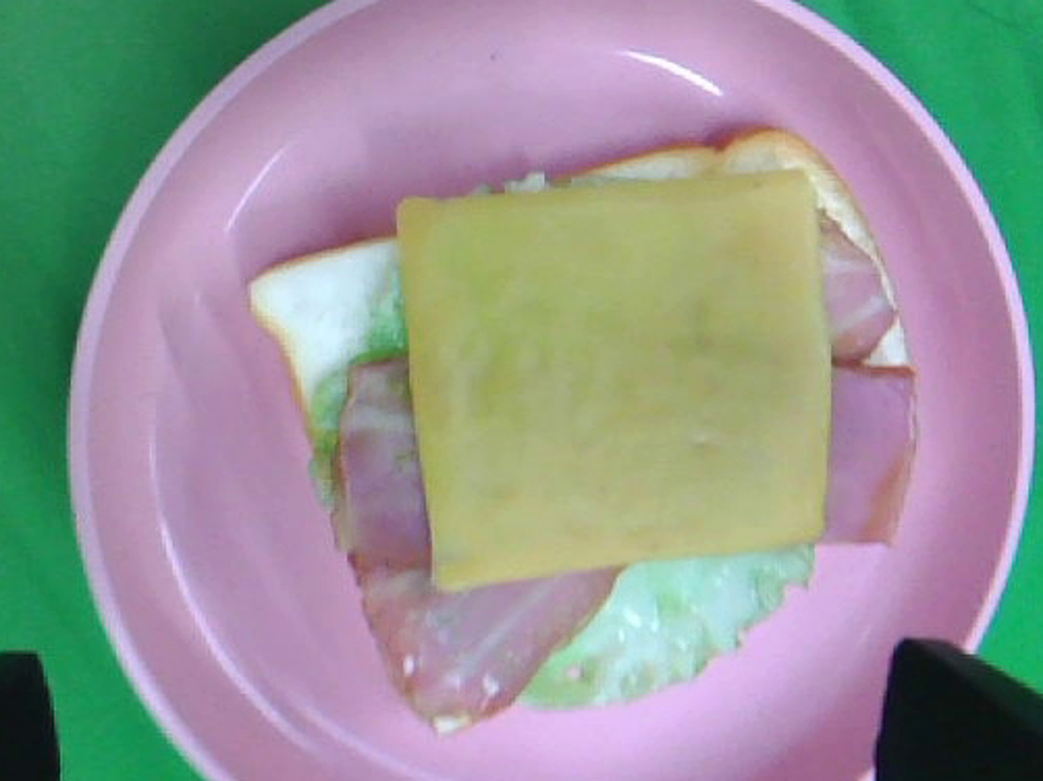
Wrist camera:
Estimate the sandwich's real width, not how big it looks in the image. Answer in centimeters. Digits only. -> 13.1
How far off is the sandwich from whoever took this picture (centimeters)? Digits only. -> 21.5
